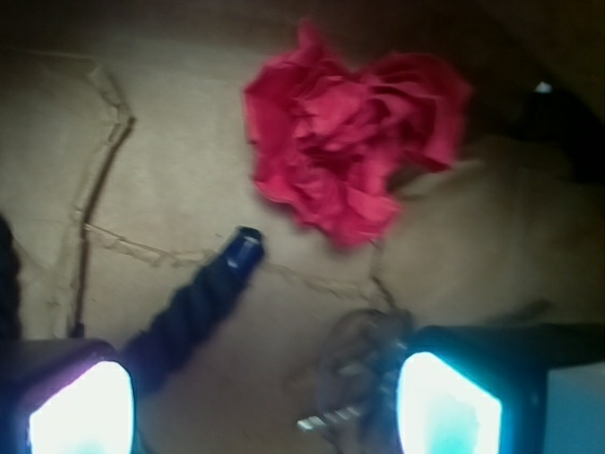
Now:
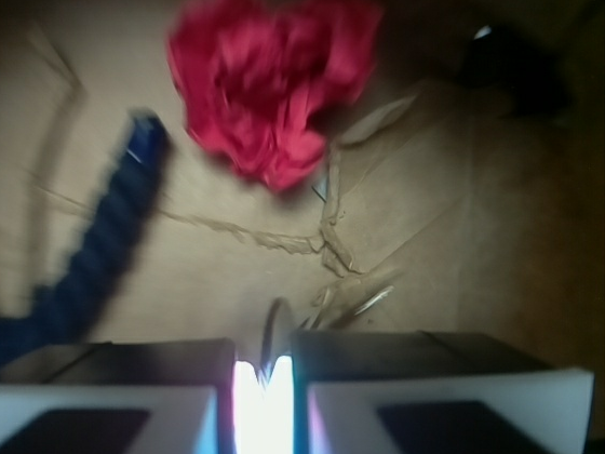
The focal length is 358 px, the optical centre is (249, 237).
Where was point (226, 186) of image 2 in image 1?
[279, 229]
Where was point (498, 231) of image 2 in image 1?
[540, 285]
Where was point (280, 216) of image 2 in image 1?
[331, 261]
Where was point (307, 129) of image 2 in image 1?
[382, 192]
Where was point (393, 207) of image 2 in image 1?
[442, 255]
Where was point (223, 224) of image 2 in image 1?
[273, 266]
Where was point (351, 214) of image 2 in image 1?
[401, 261]
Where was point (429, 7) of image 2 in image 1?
[494, 57]
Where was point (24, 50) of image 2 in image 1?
[70, 74]
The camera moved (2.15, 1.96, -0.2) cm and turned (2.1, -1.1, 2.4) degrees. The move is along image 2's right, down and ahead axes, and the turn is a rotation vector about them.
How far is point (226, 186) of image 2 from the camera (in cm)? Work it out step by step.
In image 1: (279, 229)
Lens distortion: small
Without the rotation = (279, 229) rotated by (-2.1, 1.1, -2.4) degrees = (286, 241)
Disparity in x = 286 − 226 = 60 px
Pixels from centre = 286 − 249 = 37 px
Depth = (focal length × move right − pixels from centre × move ahead) / disparity = (358 × 2.15 − 37 × (-0.2)) / 60 = (769.7 − (-7.4)) / 60 = 777.1 / 60 = 13.0 cm
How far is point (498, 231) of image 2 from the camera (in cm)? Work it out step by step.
In image 1: (540, 285)
Lens distortion: too large to triangulate
Depth ≈ 12.4 cm
